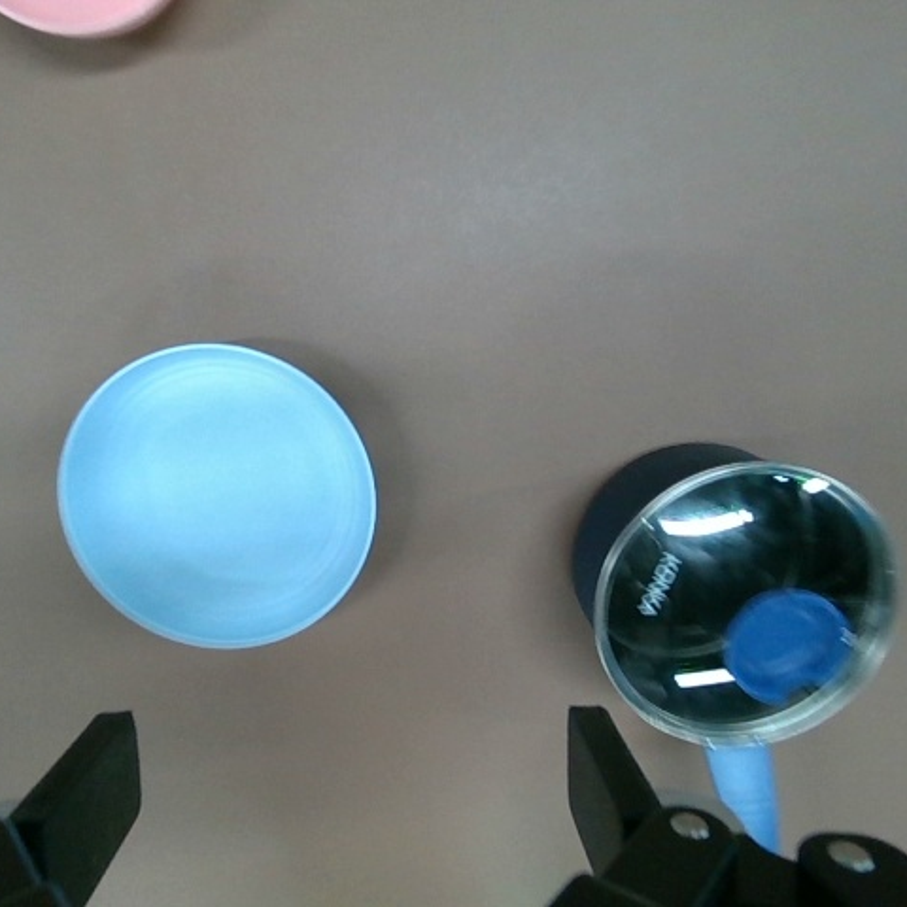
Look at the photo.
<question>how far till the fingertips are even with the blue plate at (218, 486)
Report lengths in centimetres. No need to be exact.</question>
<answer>31 centimetres</answer>
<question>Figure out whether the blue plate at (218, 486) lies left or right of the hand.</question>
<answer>left</answer>
